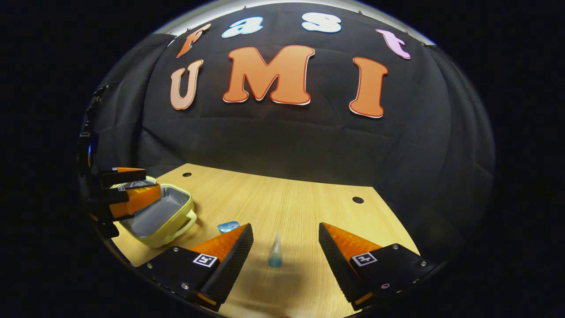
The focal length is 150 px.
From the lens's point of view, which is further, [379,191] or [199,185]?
[379,191]

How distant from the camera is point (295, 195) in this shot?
1.779ft

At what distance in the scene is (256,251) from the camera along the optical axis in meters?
0.286

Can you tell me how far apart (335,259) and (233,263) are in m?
0.079

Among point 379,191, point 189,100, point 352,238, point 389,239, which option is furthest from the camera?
point 379,191

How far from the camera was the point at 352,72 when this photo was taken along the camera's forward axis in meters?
0.385

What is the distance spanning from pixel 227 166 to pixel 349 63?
0.759m

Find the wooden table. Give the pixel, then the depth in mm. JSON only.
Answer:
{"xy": [300, 198], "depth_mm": 523}

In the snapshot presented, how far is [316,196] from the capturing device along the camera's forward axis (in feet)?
1.764

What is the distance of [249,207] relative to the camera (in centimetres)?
45.5

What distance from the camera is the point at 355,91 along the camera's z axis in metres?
0.422

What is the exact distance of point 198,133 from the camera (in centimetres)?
60.4

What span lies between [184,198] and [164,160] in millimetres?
632

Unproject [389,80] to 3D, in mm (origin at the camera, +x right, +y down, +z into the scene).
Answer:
(424, -383, 361)

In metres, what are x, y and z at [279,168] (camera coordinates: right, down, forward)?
(-0.023, 0.025, 0.633)

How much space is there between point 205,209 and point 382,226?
2.006 ft

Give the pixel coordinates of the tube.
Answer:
(275, 252)

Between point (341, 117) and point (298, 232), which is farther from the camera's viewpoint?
point (341, 117)

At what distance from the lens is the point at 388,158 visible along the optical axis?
1.705 feet

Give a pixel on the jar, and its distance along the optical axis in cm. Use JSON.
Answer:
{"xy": [228, 226], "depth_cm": 21.2}
